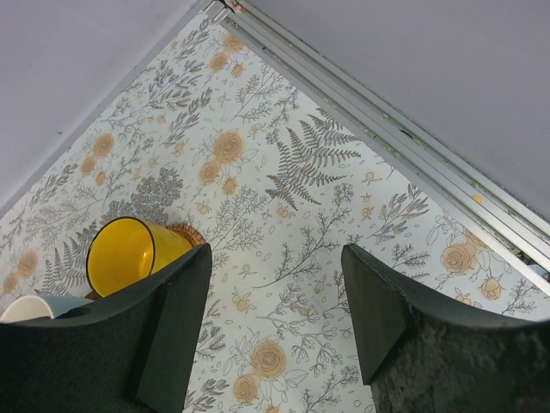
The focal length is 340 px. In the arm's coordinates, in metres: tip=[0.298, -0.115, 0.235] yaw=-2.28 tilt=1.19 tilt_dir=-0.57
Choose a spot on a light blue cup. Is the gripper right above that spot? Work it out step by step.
Light blue cup: pixel (29, 307)
Going straight down, the gripper lands at: (347, 286)
Error right in the picture ≈ -0.320 m
Error up in the picture ≈ -0.024 m
Picture right, in the arm's axes = (cos(yaw), sin(yaw)) = (cos(-2.28), sin(-2.28)) = (-0.651, -0.759)
Picture up, in the arm's axes = (-sin(yaw), cos(yaw)) = (0.759, -0.651)
Move = error right × picture right + error up × picture up = -0.320 × (-0.651, -0.759) + (-0.024) × (0.759, -0.651) = (0.190, 0.259) m
Target = tip + move = (0.298, -0.115) + (0.190, 0.259) = (0.488, 0.144) m
Length of the move = √(0.190² + 0.259²) = 0.321 m
Lined up (within 0.02 m)? 0.321 ≥ 0.02, so no
